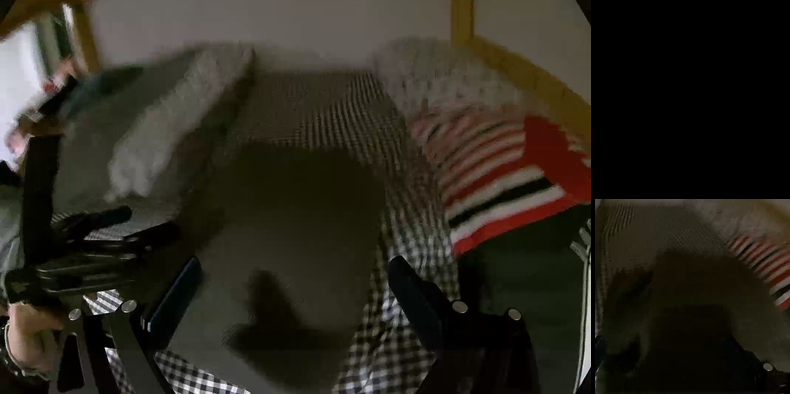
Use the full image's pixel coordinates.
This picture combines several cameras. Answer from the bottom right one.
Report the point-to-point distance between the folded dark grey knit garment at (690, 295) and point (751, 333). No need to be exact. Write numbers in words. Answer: Eleven centimetres.
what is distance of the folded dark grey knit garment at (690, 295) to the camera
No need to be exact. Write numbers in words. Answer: Twenty-one centimetres.
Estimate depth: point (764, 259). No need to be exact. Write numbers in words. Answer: Forty-three centimetres.
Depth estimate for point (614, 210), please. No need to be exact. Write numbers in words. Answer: Fifty-eight centimetres.
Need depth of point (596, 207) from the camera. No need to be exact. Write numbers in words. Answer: Forty-two centimetres.
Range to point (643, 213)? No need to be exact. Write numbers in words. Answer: Sixty centimetres.
